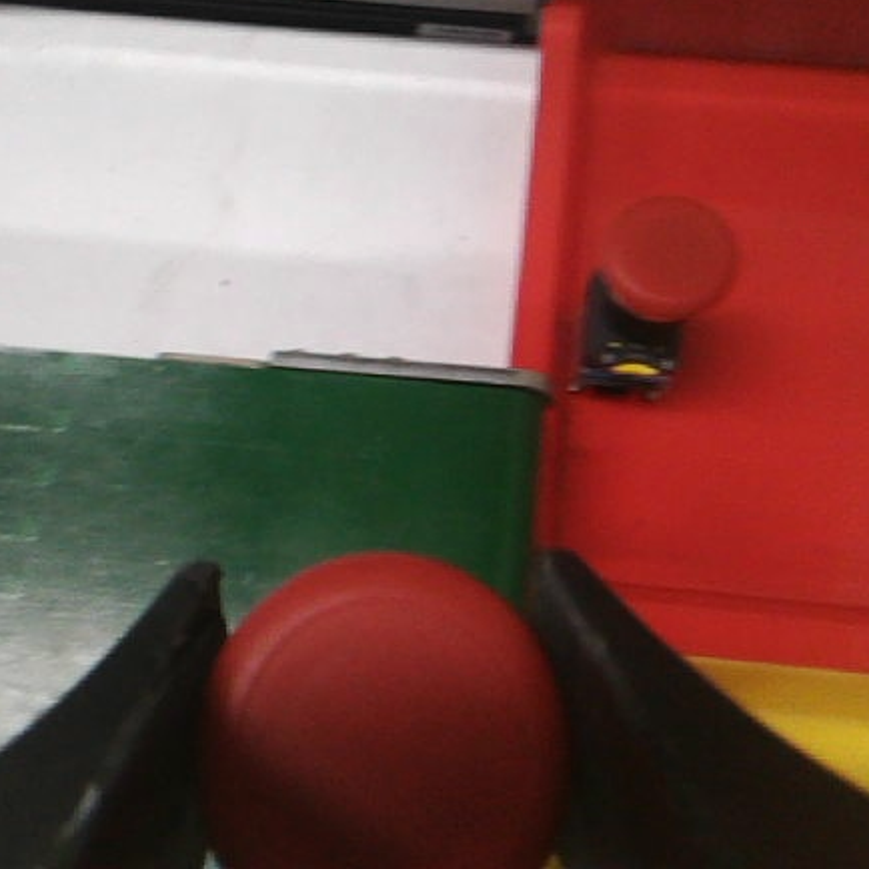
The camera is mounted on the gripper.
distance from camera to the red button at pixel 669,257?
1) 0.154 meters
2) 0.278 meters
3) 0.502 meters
2

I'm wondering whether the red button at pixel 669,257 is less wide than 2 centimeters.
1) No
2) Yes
1

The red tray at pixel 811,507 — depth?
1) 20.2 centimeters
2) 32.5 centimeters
2

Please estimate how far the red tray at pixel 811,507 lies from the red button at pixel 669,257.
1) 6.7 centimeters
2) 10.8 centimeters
2

